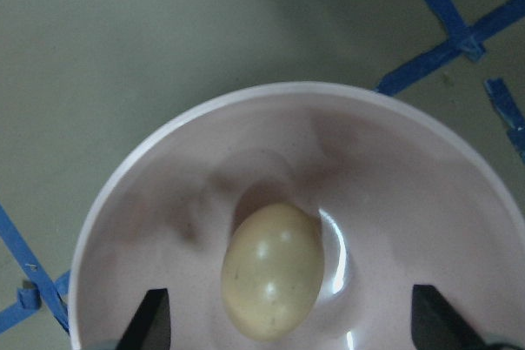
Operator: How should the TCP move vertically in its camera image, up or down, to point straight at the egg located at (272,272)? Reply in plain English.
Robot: The answer is up.
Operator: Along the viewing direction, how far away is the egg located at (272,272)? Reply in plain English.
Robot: I'd say 15.7 centimeters.
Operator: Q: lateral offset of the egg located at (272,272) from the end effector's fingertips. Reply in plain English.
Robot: About 0.6 centimeters left, I think.
